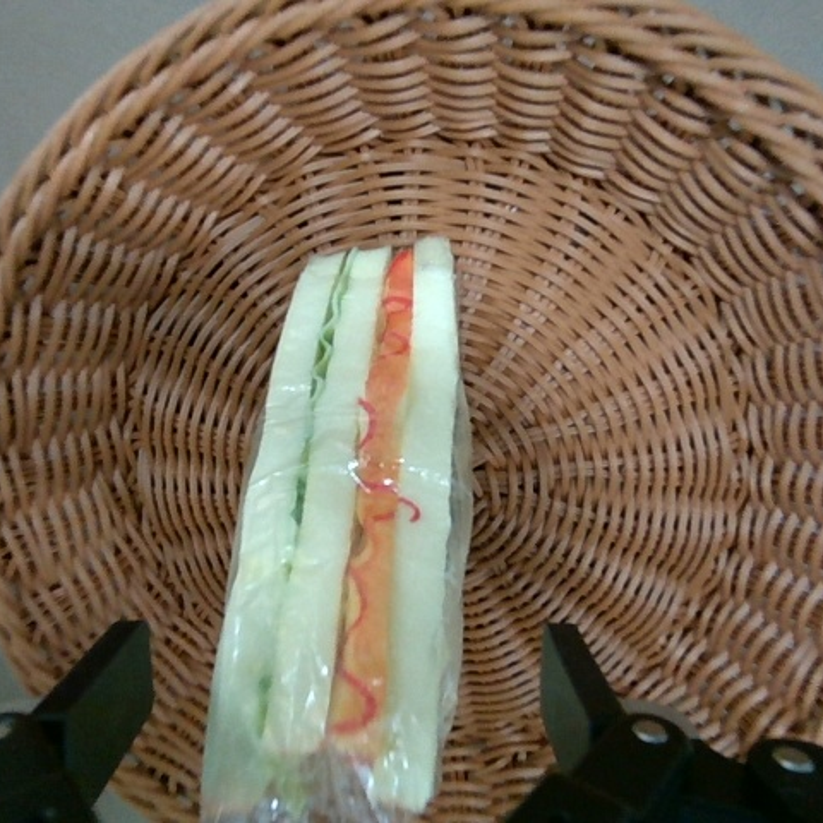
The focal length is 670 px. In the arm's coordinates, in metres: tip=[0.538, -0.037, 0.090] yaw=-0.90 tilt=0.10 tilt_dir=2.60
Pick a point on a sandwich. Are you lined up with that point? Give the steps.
Sandwich: pixel (354, 534)
Spot straight below the gripper: (351, 633)
Offset right in the image ≈ 0.002 m
Offset up in the image ≈ 0.028 m
Image right, in the arm's axes = (cos(yaw), sin(yaw)) = (cos(-0.90), sin(-0.90)) = (0.622, -0.783)
Image up, in the arm's axes = (-sin(yaw), cos(yaw)) = (0.783, 0.622)
Move = offset right × image right + offset up × image up = 0.002 × (0.622, -0.783) + 0.028 × (0.783, 0.622) = (0.023, 0.016) m
Goal = tip + move = (0.538, -0.037) + (0.023, 0.016) = (0.561, -0.021) m
Distance to move = √(0.023² + 0.016²) = 0.028 m
Lined up (within 0.02 m)? 0.028 ≥ 0.02, so no
